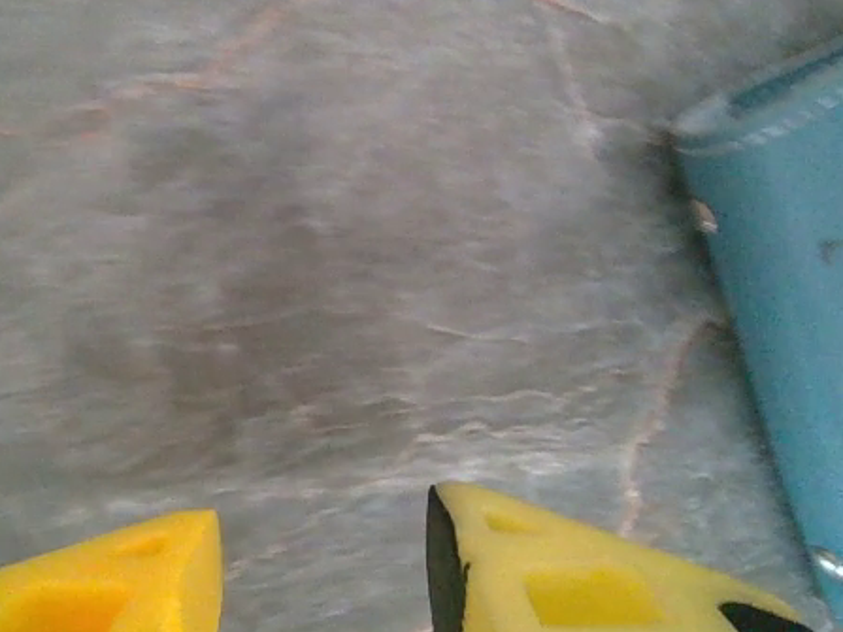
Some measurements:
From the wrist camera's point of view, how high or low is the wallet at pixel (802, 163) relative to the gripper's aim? up: 3.5 cm
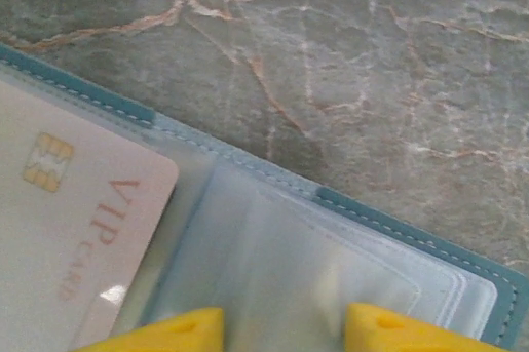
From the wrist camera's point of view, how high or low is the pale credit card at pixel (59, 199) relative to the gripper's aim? up: 2.9 cm
